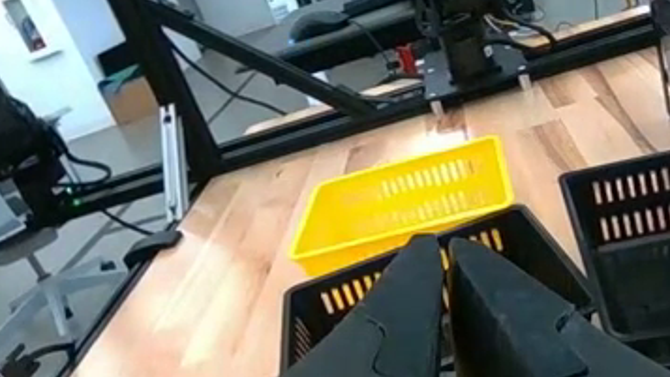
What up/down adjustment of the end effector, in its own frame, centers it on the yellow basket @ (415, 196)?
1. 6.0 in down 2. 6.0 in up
1

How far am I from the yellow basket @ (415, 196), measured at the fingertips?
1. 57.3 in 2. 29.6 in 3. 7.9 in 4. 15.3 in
4

